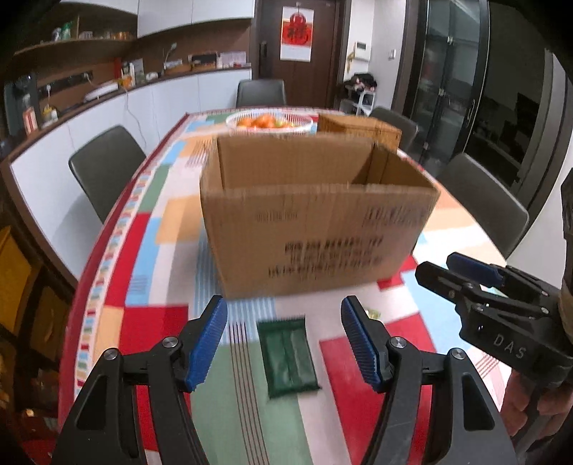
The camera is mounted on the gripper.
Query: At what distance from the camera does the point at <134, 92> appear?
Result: It's roughly 103.2 centimetres from the lens.
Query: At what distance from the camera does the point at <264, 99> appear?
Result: It's roughly 142.3 centimetres from the lens.
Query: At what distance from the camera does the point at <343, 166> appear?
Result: It's roughly 30.5 centimetres from the lens.
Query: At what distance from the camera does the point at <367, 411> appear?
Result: It's roughly 17.1 centimetres from the lens.
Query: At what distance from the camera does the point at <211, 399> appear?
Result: It's roughly 17.5 centimetres from the lens.
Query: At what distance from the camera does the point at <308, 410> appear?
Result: It's roughly 17.5 centimetres from the lens.
